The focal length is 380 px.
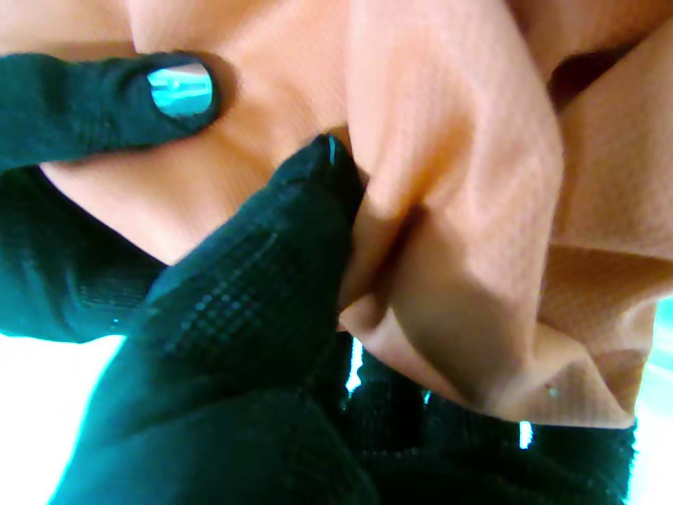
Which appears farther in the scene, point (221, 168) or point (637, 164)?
point (221, 168)

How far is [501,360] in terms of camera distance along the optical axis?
3.27 inches

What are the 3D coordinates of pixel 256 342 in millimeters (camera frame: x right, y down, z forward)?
(-14, 16, 70)

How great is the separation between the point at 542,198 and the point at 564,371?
4.4cm

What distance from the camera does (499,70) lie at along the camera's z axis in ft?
0.219

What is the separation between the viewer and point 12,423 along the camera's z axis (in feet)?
1.239

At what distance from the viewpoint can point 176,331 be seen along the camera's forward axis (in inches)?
2.57

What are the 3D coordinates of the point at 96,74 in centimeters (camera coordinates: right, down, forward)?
(-6.5, -4.8, 10.6)

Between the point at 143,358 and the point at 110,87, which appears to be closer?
the point at 143,358

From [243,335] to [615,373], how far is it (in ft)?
0.290

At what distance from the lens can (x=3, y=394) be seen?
0.396 meters

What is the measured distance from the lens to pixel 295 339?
7.5cm

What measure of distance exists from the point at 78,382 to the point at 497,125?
43.9 centimetres

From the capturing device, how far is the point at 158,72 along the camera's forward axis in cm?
11.0

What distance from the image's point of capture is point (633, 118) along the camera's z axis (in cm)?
6.9

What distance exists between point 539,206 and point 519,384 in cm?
4.1

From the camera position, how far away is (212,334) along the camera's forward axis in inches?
2.61

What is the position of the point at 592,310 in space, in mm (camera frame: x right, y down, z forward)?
(60, 13, 86)

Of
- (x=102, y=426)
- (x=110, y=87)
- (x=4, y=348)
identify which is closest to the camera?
(x=102, y=426)

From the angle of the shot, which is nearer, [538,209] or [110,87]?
[538,209]

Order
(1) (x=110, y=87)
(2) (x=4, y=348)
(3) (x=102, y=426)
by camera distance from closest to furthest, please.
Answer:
(3) (x=102, y=426), (1) (x=110, y=87), (2) (x=4, y=348)

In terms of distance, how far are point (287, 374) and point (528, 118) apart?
64mm
